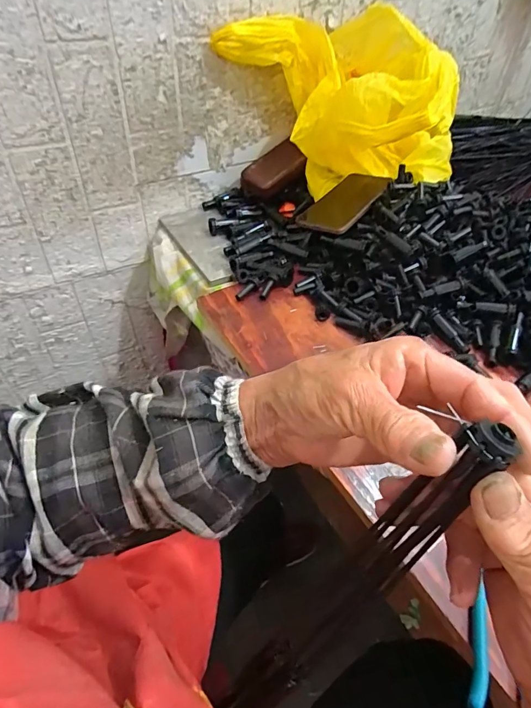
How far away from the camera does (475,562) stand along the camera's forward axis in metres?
0.197

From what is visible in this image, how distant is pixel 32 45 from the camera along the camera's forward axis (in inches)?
20.68

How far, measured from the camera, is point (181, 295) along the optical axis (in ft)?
2.125

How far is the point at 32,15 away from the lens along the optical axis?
0.513 metres

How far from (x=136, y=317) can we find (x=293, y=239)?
355 mm

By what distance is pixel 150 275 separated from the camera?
2.576 ft

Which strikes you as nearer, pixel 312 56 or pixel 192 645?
pixel 192 645

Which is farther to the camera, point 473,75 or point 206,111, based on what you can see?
point 473,75

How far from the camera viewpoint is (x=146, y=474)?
0.784ft

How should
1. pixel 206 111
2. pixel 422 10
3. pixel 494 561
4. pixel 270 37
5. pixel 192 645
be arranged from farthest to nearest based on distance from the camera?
pixel 422 10, pixel 206 111, pixel 270 37, pixel 192 645, pixel 494 561

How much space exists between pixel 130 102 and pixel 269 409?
0.552m

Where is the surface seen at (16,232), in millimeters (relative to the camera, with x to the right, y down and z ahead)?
(-350, -169, 636)

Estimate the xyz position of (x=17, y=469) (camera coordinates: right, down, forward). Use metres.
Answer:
(-0.147, 0.069, 0.259)

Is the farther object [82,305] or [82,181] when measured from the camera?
[82,305]

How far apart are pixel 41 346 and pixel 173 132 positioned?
0.417 m

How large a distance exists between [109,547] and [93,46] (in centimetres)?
57.4

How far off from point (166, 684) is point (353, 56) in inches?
30.37

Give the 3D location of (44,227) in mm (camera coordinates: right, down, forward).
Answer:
(-319, -181, 651)

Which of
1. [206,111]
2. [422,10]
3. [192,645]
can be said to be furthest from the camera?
[422,10]

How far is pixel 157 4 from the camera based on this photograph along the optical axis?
0.551 meters

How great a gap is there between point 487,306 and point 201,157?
48.2cm

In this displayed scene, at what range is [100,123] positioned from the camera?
603 millimetres

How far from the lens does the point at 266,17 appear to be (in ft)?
1.908
